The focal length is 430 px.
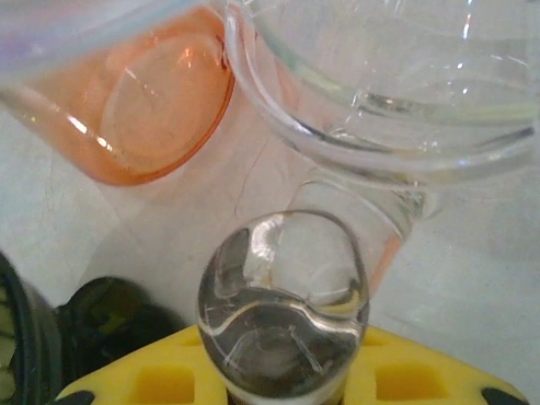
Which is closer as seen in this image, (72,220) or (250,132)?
(250,132)

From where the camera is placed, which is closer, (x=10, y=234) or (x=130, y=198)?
(x=130, y=198)

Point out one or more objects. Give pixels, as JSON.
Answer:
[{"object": "clear glass handle", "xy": [283, 313]}]

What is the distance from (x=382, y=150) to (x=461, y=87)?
1.51 inches

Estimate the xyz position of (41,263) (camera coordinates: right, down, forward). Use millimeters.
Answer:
(-124, 33, 234)

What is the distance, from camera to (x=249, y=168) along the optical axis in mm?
195

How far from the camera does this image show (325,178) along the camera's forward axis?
0.17 m

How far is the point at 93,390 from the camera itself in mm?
65

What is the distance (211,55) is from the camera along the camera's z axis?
0.740ft

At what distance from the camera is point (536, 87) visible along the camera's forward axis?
5.87 inches

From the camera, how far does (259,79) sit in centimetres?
20.6

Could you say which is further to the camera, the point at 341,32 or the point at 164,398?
the point at 341,32

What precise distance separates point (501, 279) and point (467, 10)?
0.353 ft

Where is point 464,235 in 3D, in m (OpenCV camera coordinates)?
(0.068, 0.012, 0.150)

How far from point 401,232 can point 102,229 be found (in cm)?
14.9

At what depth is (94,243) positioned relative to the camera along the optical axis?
222 millimetres

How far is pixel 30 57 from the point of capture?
1.000 ft

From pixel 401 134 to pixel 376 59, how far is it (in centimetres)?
3.8
